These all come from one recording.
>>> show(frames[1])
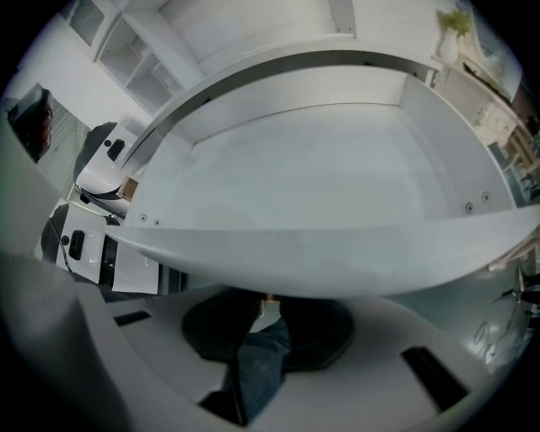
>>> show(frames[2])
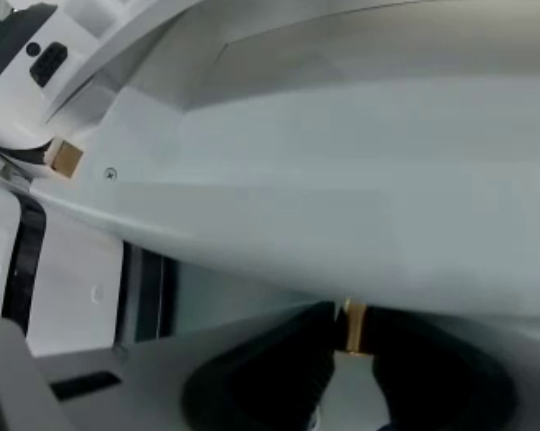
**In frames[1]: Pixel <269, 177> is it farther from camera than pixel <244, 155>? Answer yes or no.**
No.

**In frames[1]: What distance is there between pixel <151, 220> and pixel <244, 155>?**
0.243 m.

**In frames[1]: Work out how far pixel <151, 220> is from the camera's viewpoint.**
0.215 m.

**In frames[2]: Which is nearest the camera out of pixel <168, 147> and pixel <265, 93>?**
Pixel <265, 93>.

